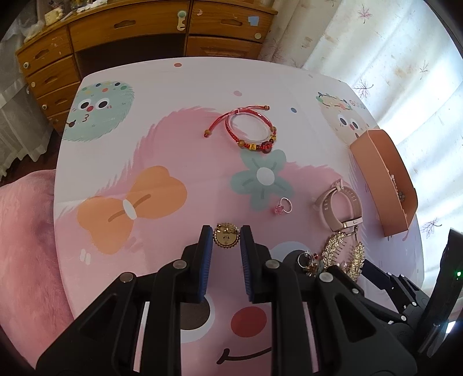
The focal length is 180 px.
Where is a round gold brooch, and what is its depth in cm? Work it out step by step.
Position in the image: (226, 235)
Edges: (226, 222), (226, 248)
Size in the image = 248 - 222 = 26 px
Actual size: about 2.0 cm
Depth = focal length * actual size / size in the image = 180 * 2.0 / 26 = 13.8 cm
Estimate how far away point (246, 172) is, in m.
0.184
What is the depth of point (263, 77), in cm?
26.8
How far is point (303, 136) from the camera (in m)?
0.228
